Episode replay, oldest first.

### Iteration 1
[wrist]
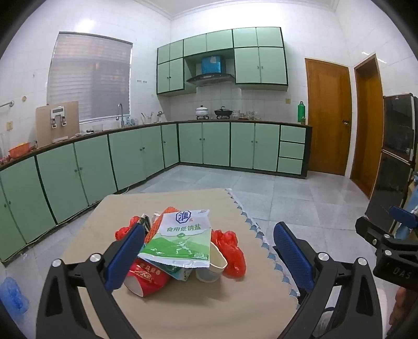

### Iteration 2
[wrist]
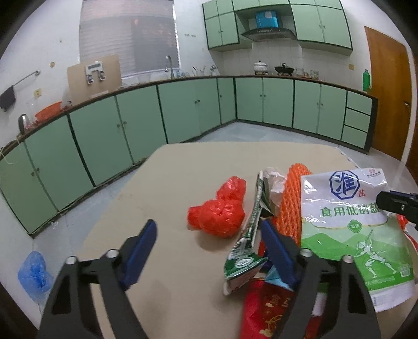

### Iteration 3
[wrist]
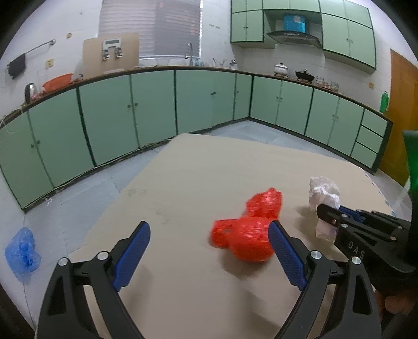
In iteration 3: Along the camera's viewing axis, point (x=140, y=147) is 4 ft out.
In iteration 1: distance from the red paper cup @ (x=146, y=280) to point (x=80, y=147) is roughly 5 ft
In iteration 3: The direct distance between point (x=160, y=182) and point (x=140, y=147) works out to 4 ft.
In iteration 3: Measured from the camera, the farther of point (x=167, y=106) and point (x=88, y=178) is point (x=167, y=106).
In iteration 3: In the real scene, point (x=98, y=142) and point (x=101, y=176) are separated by 1 ft, point to point.
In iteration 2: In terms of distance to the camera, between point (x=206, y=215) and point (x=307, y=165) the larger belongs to point (x=307, y=165).
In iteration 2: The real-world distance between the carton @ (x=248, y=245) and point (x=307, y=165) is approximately 1 ft.
